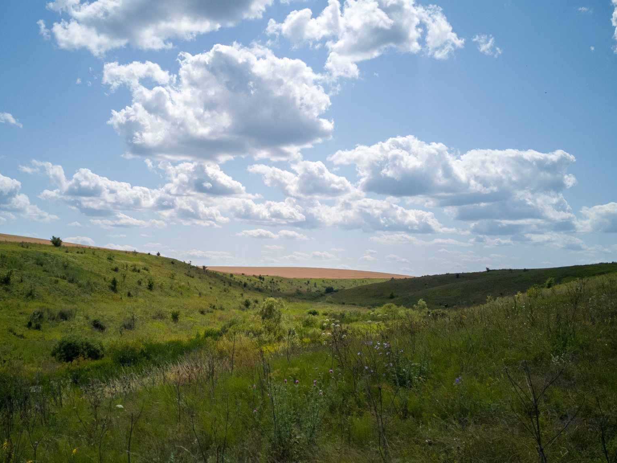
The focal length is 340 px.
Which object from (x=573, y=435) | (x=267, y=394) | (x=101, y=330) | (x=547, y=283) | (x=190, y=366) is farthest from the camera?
(x=101, y=330)

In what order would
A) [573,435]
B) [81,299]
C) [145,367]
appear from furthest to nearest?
[81,299], [145,367], [573,435]

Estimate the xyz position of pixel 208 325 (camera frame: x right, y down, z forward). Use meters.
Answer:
(-9.23, 8.62, 30.09)

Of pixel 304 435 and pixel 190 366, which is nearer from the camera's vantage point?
pixel 304 435

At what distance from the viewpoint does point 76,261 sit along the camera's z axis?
139 feet

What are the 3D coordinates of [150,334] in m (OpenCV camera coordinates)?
(-12.06, 7.84, 24.65)

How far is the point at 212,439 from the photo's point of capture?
5.05 metres

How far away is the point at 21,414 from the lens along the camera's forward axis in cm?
631

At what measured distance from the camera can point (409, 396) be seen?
5.53m

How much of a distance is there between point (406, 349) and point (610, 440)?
3.74 metres

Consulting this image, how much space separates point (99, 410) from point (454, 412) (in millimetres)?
6755

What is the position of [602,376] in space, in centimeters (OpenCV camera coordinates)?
(432, 216, 539)

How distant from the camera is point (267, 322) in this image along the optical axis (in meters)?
19.5

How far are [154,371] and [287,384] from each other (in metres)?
6.49

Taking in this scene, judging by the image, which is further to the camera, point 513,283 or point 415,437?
point 513,283

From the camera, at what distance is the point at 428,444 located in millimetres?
4231

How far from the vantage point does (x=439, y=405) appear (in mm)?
5111

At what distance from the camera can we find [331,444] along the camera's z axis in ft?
14.8

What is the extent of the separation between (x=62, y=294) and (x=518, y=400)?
38.0 meters

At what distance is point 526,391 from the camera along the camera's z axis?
5069 millimetres

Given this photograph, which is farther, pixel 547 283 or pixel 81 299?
pixel 81 299

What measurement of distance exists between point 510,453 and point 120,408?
6855mm

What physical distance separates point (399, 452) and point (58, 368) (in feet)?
61.2
